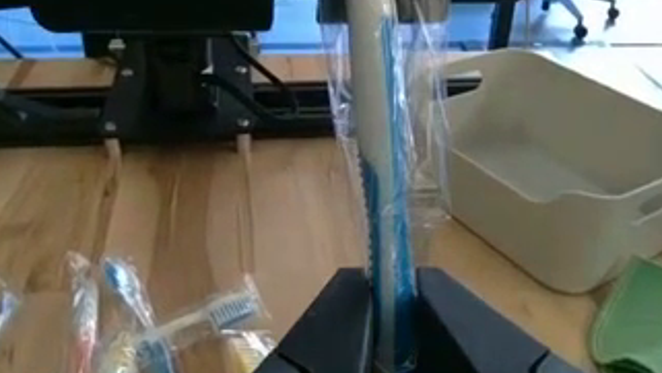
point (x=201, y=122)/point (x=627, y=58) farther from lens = point (x=627, y=58)
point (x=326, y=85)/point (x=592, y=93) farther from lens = point (x=326, y=85)
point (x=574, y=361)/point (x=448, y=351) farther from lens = point (x=574, y=361)
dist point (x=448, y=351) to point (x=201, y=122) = 50 cm
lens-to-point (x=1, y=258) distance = 43 cm
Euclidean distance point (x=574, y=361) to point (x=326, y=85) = 34 cm
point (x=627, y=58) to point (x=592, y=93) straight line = 280 cm
